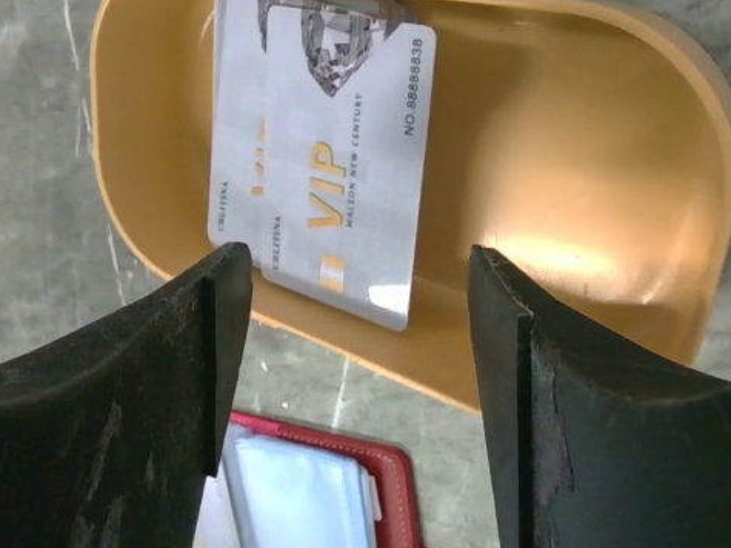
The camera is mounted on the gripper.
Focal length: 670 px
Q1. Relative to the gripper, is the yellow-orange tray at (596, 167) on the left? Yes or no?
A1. No

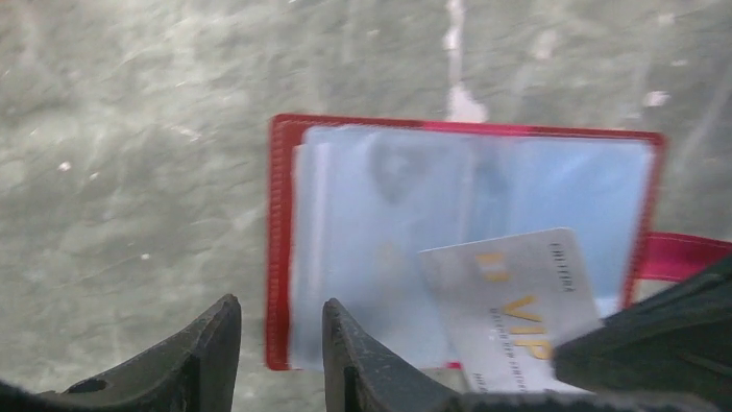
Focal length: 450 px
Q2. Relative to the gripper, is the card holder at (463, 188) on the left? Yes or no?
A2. No

